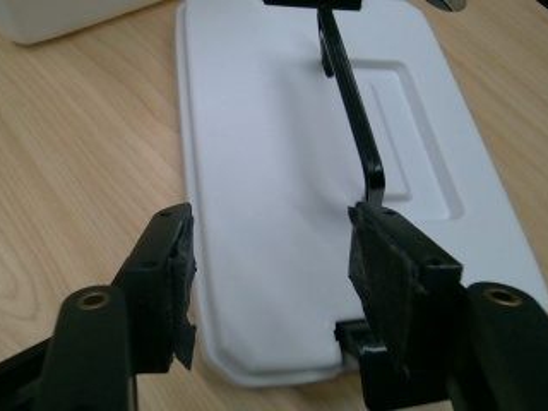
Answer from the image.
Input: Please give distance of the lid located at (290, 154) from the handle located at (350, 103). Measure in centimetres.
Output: 4 cm.
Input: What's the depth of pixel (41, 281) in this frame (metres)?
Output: 0.16 m.
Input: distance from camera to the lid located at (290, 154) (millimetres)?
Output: 195 mm.
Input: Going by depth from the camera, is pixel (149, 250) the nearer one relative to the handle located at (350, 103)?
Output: Yes.
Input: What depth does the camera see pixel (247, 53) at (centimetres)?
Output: 22 cm.
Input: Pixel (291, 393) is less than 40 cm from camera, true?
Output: Yes.
